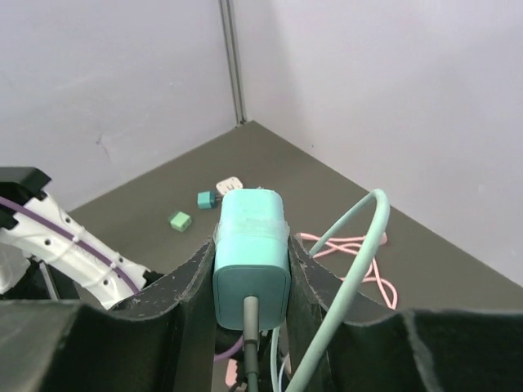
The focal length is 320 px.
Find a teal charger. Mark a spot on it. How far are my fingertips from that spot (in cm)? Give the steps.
Where the fingertips would meet: at (253, 242), depth ≈ 14.9 cm
Teal charger: at (251, 236), depth ≈ 11.9 cm
Forward = object depth - fingertip depth = 11.9 - 14.9 = -3.0 cm
Right of the fingertips ≈ 0.0 cm
Down from the fingertips ≈ -0.6 cm
Straight-line distance = √(forward² + right² + down²) = √((-3.0)² + 0.0² + (-0.6)²) = 3.1 cm
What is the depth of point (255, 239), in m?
0.12
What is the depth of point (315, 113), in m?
0.86
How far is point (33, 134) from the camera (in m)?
0.79
